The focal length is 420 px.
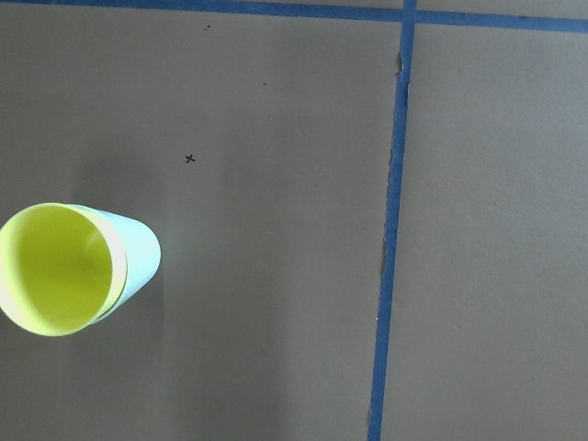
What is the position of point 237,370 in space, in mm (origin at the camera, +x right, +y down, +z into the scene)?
(-46, 122, 342)

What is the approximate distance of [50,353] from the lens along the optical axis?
1.144 ft

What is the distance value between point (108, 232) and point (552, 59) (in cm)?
34.4

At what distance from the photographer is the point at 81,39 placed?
0.344 m

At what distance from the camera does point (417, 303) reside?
335 mm

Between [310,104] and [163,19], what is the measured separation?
13.6 centimetres

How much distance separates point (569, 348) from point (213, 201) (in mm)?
302

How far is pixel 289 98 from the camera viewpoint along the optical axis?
0.337 meters

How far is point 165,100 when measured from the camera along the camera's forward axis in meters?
0.341

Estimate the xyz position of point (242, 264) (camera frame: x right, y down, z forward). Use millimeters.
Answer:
(-43, 36, 341)

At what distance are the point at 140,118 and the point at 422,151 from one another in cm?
22.6

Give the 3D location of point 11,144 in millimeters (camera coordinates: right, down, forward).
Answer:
(-233, -61, 348)

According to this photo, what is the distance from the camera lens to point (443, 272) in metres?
0.333

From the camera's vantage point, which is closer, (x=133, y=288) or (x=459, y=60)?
(x=133, y=288)

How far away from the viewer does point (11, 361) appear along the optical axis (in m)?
0.350

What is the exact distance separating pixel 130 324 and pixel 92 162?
0.446 ft

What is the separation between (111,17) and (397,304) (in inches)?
12.78

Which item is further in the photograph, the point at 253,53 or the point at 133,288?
the point at 253,53

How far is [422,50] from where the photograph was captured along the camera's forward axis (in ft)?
1.087

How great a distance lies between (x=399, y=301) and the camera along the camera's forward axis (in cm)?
33.5

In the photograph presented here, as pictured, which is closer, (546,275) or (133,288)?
(133,288)
